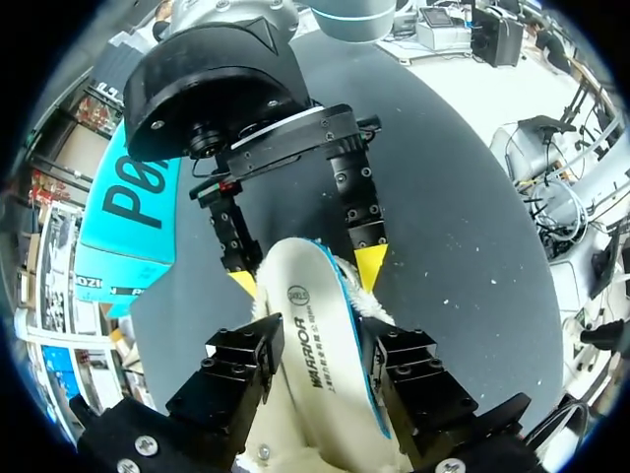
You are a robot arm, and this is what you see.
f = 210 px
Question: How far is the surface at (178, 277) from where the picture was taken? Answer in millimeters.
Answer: approx. 221 mm

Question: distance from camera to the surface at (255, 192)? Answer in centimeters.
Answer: approx. 20 cm

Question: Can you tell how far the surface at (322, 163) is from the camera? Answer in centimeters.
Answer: approx. 18 cm

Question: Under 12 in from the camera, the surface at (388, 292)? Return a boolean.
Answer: true

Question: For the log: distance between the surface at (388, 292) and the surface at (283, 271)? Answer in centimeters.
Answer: approx. 8 cm

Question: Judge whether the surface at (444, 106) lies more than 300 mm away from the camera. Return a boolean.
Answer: false

